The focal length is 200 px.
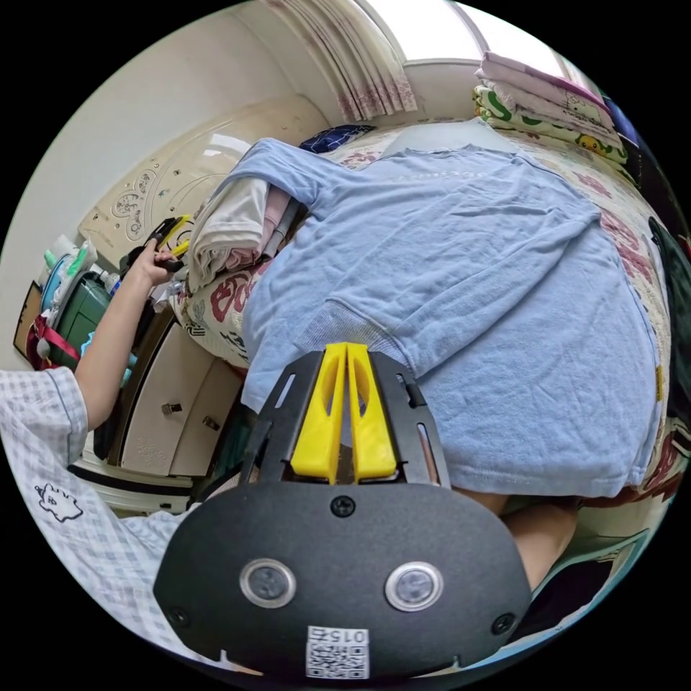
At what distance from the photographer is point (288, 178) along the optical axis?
1.126 ft

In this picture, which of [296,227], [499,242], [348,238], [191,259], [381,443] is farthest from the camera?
[296,227]

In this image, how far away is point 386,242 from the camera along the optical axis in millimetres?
244

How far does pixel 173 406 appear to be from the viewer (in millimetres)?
492

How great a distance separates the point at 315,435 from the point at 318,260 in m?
0.283

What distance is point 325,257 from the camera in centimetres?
29.1

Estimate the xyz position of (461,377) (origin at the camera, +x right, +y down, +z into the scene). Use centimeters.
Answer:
(9.3, 2.2, 14.9)

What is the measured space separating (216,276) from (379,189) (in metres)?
0.419

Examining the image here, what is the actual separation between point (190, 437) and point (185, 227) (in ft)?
2.544

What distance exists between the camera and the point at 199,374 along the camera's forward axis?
1.911 feet

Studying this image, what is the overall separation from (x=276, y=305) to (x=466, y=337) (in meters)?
0.243

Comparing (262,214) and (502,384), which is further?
(262,214)

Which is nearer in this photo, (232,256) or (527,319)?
(527,319)

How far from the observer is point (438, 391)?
15.1 centimetres

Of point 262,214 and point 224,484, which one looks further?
point 224,484

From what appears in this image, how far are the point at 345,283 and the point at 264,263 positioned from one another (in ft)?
0.816

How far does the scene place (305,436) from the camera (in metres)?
0.068

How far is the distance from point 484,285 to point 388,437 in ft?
0.587

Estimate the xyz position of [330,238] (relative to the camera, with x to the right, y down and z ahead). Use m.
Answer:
(-0.026, -0.184, 0.306)

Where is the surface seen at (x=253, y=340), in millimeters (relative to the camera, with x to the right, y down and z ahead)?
(-142, -15, 290)

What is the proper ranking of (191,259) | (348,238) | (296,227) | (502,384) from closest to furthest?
1. (502,384)
2. (348,238)
3. (191,259)
4. (296,227)

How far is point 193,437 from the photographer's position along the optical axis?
1.928ft

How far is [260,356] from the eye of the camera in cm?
24.5
